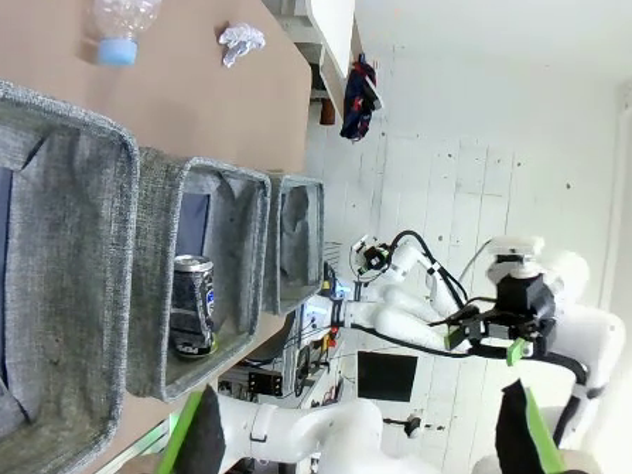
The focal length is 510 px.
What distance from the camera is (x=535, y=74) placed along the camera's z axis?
11.928ft

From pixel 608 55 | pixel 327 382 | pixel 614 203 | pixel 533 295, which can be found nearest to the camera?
pixel 533 295

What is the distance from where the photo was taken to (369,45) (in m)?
3.874

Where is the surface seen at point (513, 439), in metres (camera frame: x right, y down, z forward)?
(0.050, 0.051, 0.115)

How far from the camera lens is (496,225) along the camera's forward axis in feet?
12.237

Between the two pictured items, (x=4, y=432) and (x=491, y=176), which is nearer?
(x=4, y=432)

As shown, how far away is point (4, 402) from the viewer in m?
0.308

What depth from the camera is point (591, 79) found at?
139.38 inches

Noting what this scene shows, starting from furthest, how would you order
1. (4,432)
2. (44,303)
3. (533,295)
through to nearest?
1. (533,295)
2. (44,303)
3. (4,432)

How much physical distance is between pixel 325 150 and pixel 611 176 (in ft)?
7.415

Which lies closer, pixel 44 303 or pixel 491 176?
pixel 44 303

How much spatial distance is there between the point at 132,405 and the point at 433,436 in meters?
3.632

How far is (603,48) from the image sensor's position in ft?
9.555

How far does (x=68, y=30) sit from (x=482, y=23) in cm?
325.9

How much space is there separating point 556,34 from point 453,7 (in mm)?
707

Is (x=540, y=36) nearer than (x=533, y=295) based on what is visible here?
No

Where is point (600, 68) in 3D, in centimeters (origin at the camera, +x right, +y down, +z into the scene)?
(208.3, -127.4, 325.1)

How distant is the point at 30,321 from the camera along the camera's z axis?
33.4 centimetres

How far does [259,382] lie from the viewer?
2.137 meters

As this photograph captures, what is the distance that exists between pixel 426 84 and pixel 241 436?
3420 mm

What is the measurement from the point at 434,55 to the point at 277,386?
9.417 feet

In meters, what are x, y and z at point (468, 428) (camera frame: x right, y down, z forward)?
(1.181, 1.471, 3.657)

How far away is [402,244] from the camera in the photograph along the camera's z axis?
2009 millimetres
